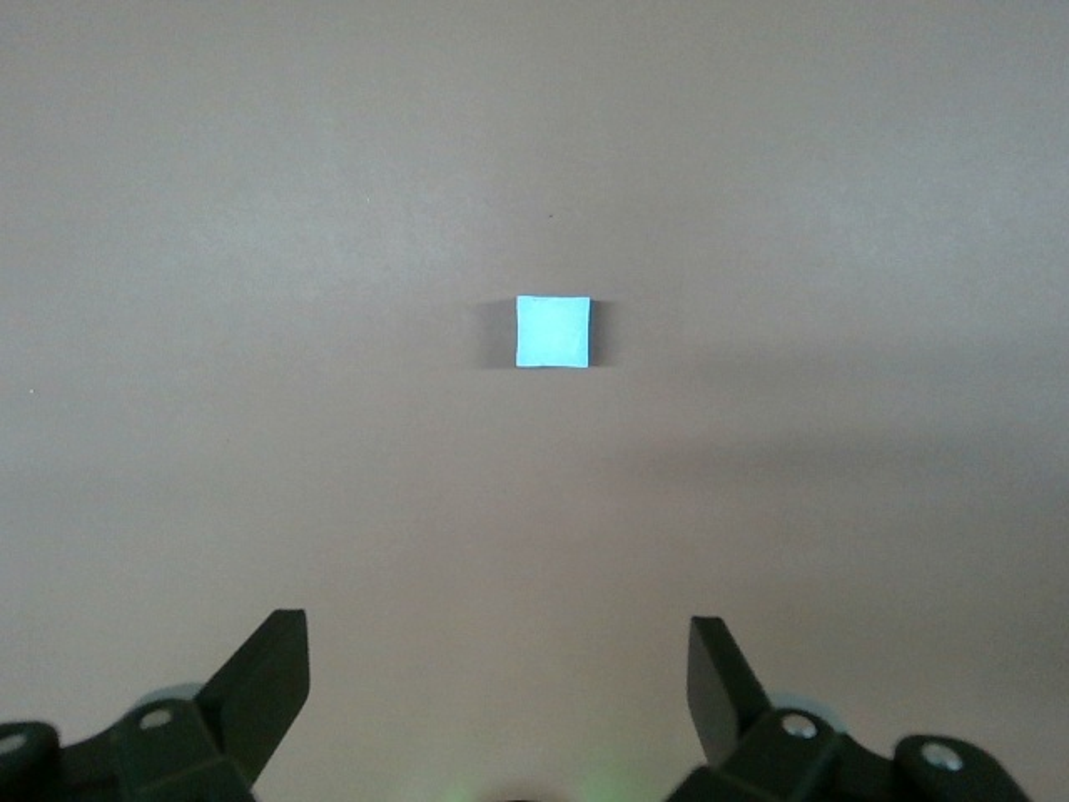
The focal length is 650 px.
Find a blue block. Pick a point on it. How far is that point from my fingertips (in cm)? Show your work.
Where the fingertips would meet: at (499, 653), depth ≈ 16.4 cm
Blue block: at (552, 324), depth ≈ 54.3 cm
Forward = object depth - fingertip depth = 54.3 - 16.4 = 37.9 cm
Right of the fingertips ≈ 2.1 cm
Down from the fingertips ≈ -13.2 cm
Distance = sqrt(forward^2 + right^2 + down^2) = sqrt(37.9^2 + 2.1^2 + (-13.2)^2) = 40.2 cm
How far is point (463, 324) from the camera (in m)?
0.61
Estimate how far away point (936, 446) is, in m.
0.61
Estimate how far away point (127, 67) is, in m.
0.58
